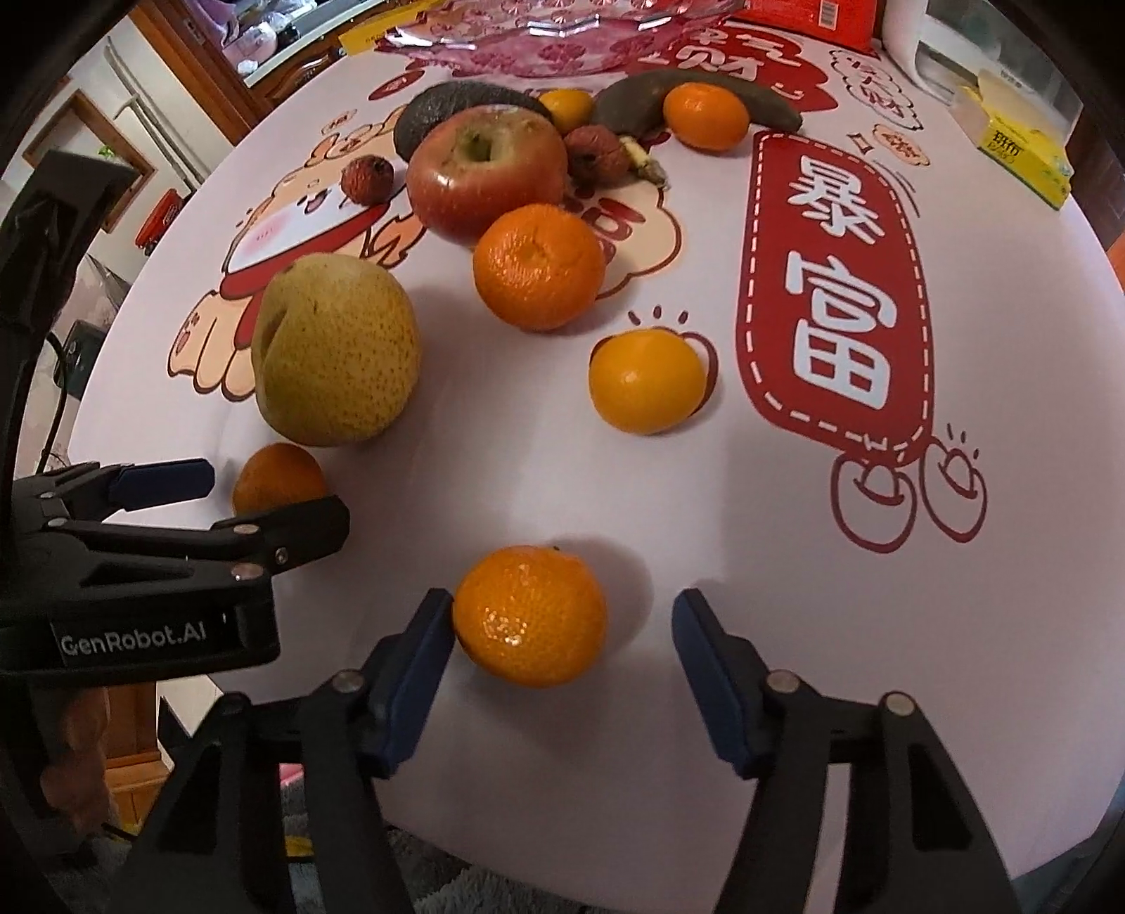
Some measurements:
<question>What would you say the width of the fruit @ (529, 610) is in millimetres? Roughly is fine. Tell me briefly.</question>
<answer>Best guess: 39 mm.</answer>
<question>How much distance separates the camera from the fruit @ (529, 610) in millimetres? Roughly is fine. Tell me briefly.</question>
<answer>Estimated at 96 mm.</answer>
